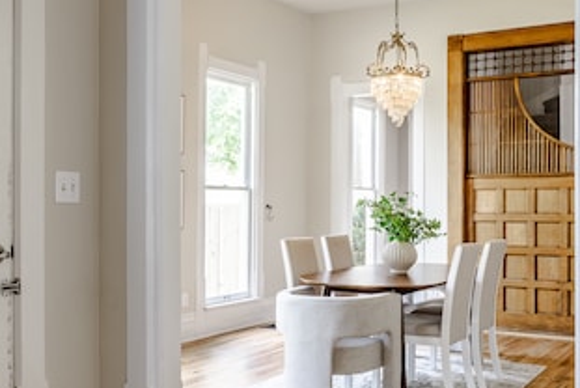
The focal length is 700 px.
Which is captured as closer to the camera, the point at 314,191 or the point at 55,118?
the point at 55,118

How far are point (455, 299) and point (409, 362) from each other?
763mm

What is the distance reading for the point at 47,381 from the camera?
2.54 metres

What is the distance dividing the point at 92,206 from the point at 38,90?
1.65 ft

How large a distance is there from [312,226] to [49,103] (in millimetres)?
4954

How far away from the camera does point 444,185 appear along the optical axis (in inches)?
262

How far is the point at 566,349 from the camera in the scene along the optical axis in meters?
5.63

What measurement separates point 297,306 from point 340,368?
0.39 meters

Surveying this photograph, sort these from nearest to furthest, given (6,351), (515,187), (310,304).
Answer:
(6,351)
(310,304)
(515,187)

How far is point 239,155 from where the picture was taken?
6571mm

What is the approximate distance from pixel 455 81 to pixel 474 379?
10.2 ft

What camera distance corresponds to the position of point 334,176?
23.9 feet

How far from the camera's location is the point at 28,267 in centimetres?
247

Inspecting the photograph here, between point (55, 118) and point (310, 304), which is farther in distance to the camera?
point (310, 304)

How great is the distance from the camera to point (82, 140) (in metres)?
2.72

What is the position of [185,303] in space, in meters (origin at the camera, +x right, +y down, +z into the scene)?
(-0.87, 0.91, 5.79)

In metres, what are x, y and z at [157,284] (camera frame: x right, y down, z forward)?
(-0.50, 0.34, 2.64)

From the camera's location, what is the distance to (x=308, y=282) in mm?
4222

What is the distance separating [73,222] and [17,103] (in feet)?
1.65

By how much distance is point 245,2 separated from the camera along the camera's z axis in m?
6.51

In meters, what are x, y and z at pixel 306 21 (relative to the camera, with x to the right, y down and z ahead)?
(0.17, -1.82, 7.40)

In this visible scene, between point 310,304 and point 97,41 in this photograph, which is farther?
point 310,304

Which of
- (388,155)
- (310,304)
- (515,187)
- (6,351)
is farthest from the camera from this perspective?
(388,155)
